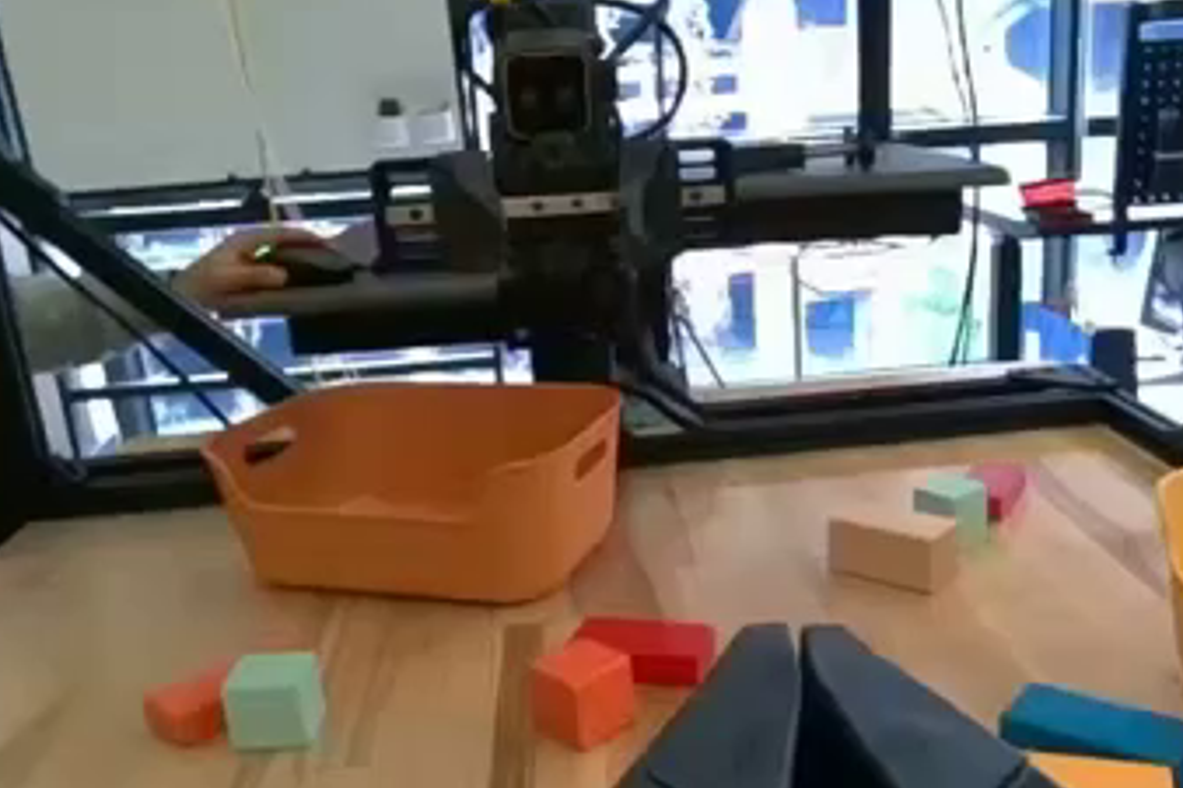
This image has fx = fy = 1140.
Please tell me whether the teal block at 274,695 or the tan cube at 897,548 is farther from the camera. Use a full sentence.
In terms of distance to the camera, between the teal block at 274,695 and the tan cube at 897,548 the larger belongs to the tan cube.
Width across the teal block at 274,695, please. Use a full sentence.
Edge to edge, the teal block at 274,695 spans 3.7 centimeters.
